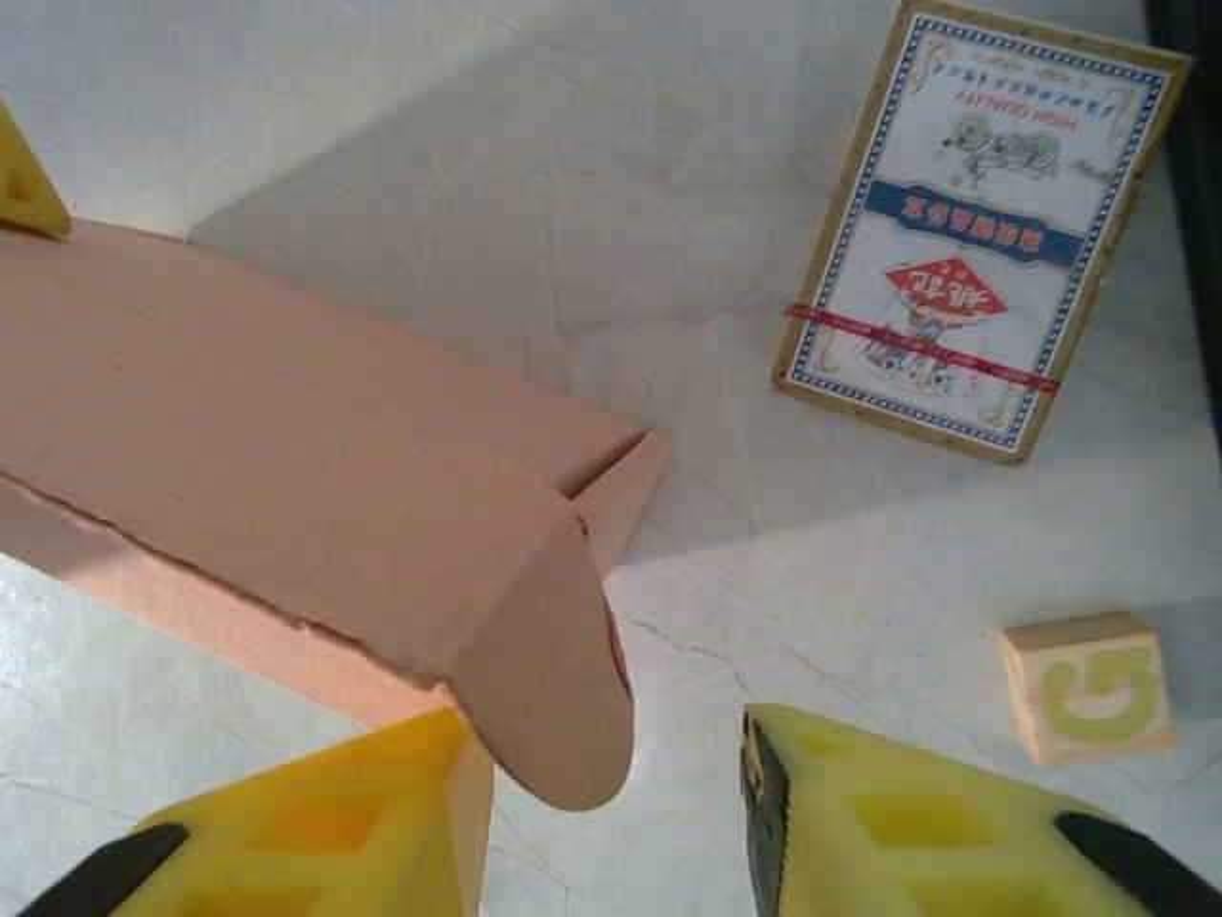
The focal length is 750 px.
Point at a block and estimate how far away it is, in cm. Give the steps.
Location: (1089, 688)
Edge pixels: (1077, 617), (1098, 759)
Size in pixels = √((1098 − 1077)² + (759 − 617)²) = 144 px
True size ≈ 3.2 cm
Distance = focal length × true size ÷ size in pixels = 750 × 3.2 ÷ 144 = 16.7 cm
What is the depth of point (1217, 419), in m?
0.17
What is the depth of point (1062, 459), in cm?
17.9
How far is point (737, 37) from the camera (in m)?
0.18
